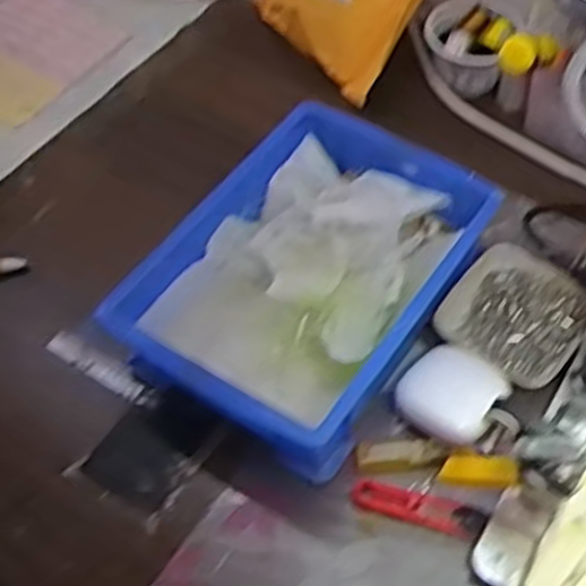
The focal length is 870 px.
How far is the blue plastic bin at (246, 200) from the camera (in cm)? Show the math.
Edge pixels: (385, 130), (206, 404)
Real span ≈ 23.3 cm
Span in pixels = √((385 - 206)² + (404 - 130)²) = 327 px
Depth = focal length · real span / span in pixels = 870 · 23.3 / 327 = 62.0 cm
